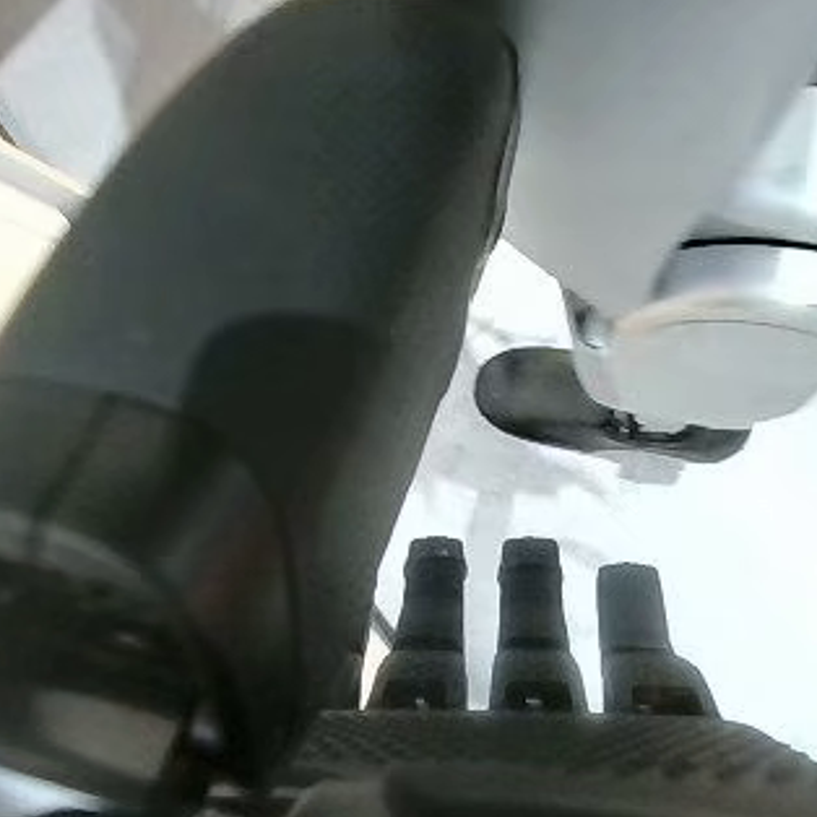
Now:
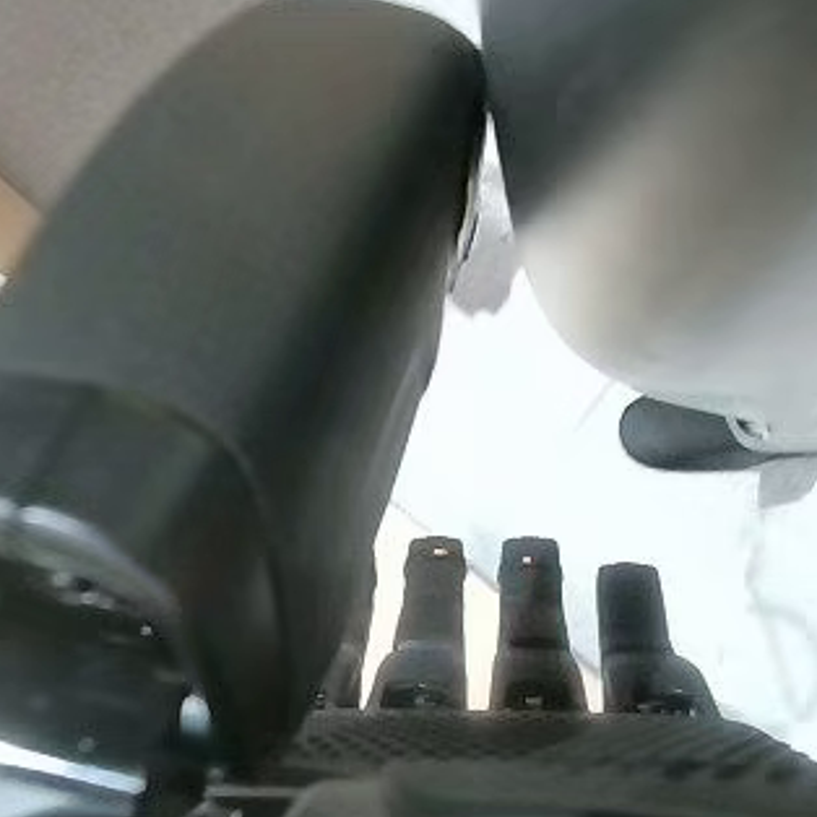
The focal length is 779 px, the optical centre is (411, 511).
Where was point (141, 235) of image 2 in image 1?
moved
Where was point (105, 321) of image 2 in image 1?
moved
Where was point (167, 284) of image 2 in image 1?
moved
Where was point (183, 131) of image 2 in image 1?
moved
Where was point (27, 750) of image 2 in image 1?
moved
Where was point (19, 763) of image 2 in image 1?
moved
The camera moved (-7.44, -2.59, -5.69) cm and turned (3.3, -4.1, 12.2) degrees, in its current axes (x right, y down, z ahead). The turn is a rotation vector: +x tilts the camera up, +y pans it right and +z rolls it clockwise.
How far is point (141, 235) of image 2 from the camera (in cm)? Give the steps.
Same point in image 1: it moved, so can't triangulate
Depth by eye ≈ 5.7 cm
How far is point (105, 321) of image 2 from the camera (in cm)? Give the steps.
Same point in image 1: it moved, so can't triangulate
Depth by eye ≈ 5.4 cm
